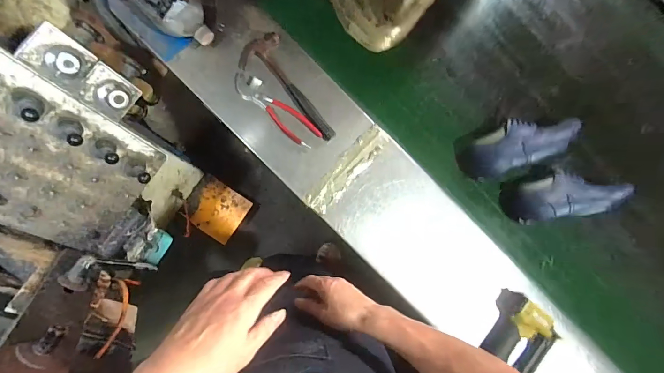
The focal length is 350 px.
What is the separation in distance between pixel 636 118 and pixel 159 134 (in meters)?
1.28

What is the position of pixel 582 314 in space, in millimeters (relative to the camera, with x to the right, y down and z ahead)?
(843, 432, 1165)

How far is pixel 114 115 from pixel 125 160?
0.284ft

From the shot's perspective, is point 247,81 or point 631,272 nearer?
point 247,81

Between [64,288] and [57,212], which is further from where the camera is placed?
[57,212]

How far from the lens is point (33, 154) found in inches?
22.62

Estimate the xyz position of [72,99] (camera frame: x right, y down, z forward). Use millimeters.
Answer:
(-437, -146, 583)

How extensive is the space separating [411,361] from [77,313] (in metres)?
0.45

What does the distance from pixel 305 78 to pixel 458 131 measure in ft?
1.21

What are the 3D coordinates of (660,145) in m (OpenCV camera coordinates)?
(0.849, -0.105, 0.896)

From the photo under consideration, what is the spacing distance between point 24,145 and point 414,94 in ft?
2.44

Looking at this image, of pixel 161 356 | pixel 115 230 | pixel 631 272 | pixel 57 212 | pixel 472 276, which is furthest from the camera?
pixel 631 272

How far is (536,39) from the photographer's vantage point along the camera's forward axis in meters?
0.80

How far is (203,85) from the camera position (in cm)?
69.4

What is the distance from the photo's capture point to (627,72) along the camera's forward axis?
895 millimetres

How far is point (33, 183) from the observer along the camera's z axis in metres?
0.58

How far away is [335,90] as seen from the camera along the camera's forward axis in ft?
2.41

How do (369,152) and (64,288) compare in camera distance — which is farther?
(369,152)

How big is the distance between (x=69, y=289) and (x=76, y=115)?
0.29 meters

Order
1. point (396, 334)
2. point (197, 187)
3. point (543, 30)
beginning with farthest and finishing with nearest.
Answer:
point (197, 187) → point (543, 30) → point (396, 334)

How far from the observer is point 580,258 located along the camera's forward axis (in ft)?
3.31

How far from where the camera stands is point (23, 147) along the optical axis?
563mm

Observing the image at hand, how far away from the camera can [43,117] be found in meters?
0.57
